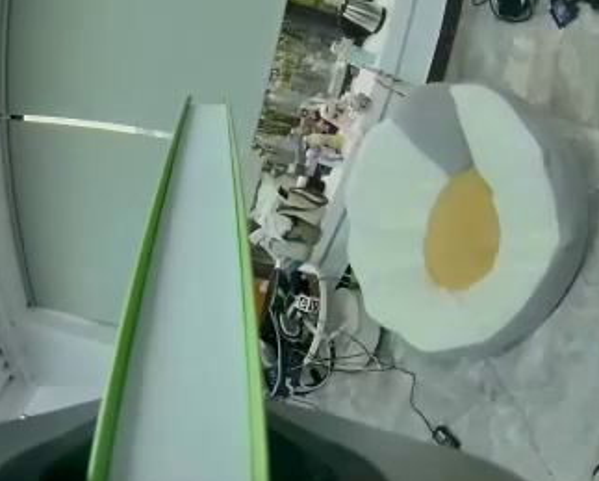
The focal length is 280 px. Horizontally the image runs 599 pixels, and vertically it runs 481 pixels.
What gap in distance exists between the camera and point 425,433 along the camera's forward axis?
1.04m

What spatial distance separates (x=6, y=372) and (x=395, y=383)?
367.1 centimetres

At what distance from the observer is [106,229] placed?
1656 millimetres

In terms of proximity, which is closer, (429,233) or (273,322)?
(429,233)

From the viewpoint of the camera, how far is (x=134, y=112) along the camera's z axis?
1373mm

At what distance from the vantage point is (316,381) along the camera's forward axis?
133.3cm

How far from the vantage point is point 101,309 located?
1961mm

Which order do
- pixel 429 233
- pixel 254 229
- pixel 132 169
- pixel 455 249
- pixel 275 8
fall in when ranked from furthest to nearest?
pixel 254 229
pixel 132 169
pixel 275 8
pixel 429 233
pixel 455 249

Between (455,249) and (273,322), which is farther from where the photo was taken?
(273,322)

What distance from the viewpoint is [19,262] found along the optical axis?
1.58m

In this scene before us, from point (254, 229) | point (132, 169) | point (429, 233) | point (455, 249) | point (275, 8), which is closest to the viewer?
point (455, 249)

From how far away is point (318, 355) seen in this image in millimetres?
1296

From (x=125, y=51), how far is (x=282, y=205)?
4.186 feet

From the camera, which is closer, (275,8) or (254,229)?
(275,8)

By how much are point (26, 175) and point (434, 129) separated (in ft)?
7.79

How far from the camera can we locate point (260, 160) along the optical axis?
168.5 centimetres

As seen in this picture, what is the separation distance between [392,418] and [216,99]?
1885mm

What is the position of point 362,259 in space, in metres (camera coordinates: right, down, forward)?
(0.279, 0.080, 1.288)

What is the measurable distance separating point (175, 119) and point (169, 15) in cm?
59.0

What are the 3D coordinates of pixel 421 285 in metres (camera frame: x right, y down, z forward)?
(0.454, 0.155, 1.055)

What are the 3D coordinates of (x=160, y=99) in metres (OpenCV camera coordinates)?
(-0.740, -0.839, 1.383)

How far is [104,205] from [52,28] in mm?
1206

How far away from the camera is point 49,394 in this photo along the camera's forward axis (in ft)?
6.86
